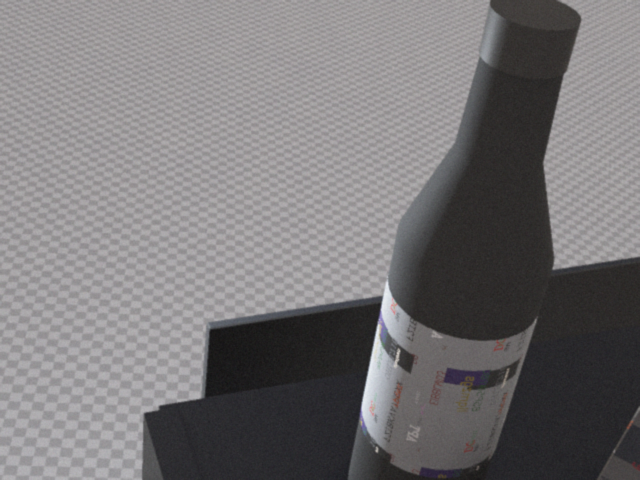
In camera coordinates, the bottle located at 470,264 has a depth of 35.0 cm.
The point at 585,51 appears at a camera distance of 418.3 cm.
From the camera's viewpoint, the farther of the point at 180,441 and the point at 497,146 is the point at 180,441.
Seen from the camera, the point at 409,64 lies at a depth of 387.0 cm.
